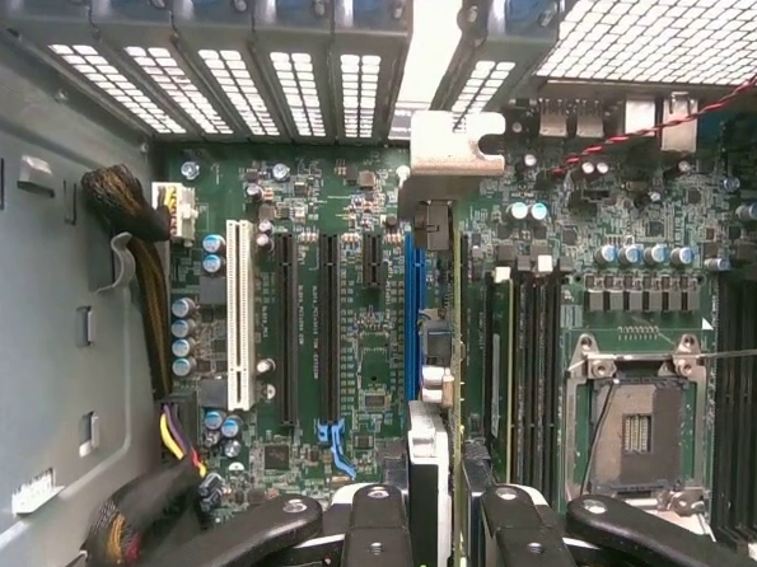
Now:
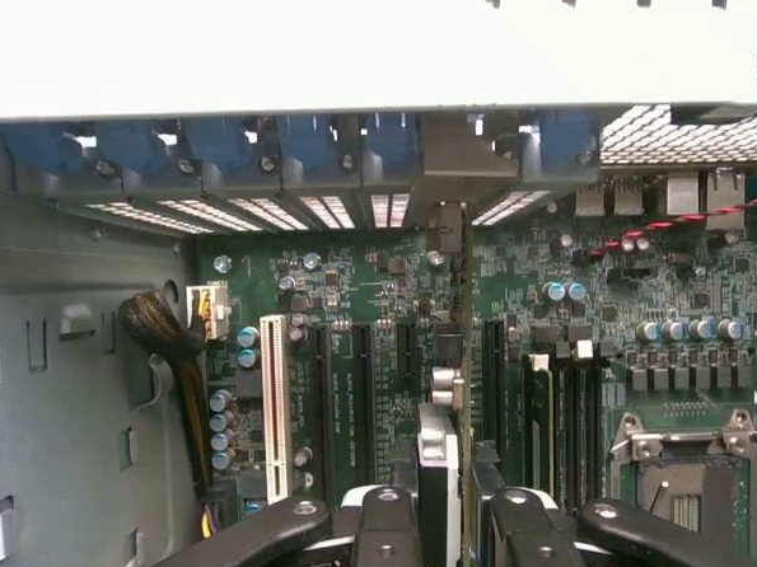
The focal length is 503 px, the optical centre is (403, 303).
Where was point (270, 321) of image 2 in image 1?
[237, 224]
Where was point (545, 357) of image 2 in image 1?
[506, 269]
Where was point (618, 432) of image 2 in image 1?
[575, 353]
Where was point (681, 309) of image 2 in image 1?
[637, 236]
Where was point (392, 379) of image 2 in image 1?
[357, 292]
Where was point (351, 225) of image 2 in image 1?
[322, 132]
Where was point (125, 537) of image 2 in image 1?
[80, 416]
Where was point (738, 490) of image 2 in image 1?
[685, 411]
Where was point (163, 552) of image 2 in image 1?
[120, 448]
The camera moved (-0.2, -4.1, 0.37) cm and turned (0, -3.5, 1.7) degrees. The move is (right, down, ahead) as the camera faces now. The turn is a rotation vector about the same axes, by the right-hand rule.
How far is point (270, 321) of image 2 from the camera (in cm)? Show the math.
Same point in image 1: (237, 224)
Lens distortion: small
With the camera's turn undone = (237, 224) rotated by (0, 3.5, -1.7) degrees = (268, 230)
Shift in y = 230 - 321 = -91 px
Pixels from centre = 230 - 303 = -73 px
Depth = (focal length * move down - pixels from centre * move ahead) / shift = (503 * (-4.1) - (-73) * 0.37) / (-91) = (-2062.3 - (-27.01)) / (-91) = -2035.29 / (-91) = 22.4 cm
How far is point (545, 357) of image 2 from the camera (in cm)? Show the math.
Same point in image 1: (506, 269)
Lens distortion: small
With the camera's turn undone = (506, 269) rotated by (0, 3.5, -1.7) degrees = (537, 265)
Shift in y = 265 - 357 = -92 px
Pixels from centre = 265 - 303 = -38 px
Depth = (focal length * move down - pixels from centre * move ahead) / shift = (503 * (-4.1) - (-38) * 0.37) / (-92) = (-2062.3 - (-14.06)) / (-92) = -2048.24 / (-92) = 22.3 cm
